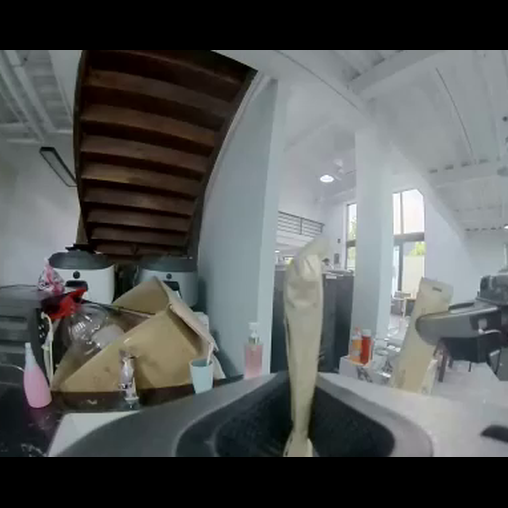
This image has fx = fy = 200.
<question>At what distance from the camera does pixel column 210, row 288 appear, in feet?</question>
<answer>About 6.8 feet.</answer>
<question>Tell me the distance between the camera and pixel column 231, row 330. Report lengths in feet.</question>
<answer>About 4.6 feet.</answer>
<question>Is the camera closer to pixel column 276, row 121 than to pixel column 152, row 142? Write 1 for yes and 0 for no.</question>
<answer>1</answer>
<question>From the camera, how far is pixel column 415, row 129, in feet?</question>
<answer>About 5.2 feet.</answer>
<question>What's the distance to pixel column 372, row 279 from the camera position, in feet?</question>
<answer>About 4.3 feet.</answer>
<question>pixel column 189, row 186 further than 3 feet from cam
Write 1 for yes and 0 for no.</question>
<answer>1</answer>
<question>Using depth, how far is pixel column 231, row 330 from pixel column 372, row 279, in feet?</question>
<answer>About 3.7 feet.</answer>
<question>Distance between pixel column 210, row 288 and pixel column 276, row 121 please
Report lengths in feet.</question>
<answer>About 5.2 feet.</answer>
